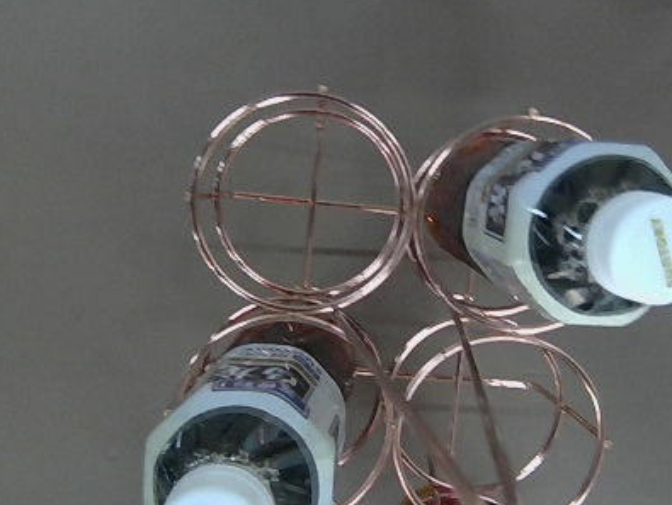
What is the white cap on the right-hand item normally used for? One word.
Sealing
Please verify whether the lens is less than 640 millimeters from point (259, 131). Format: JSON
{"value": true}
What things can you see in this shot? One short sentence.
Two white-capped bottles, a copper-coloured wire rack with round holders, and a bit of something red and yellow at the bottom edge, all over a grey surface.
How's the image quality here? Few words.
Dim, a bit soft and grainy
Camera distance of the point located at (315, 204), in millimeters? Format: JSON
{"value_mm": 423}
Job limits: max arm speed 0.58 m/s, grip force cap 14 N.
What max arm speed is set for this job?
0.58 m/s
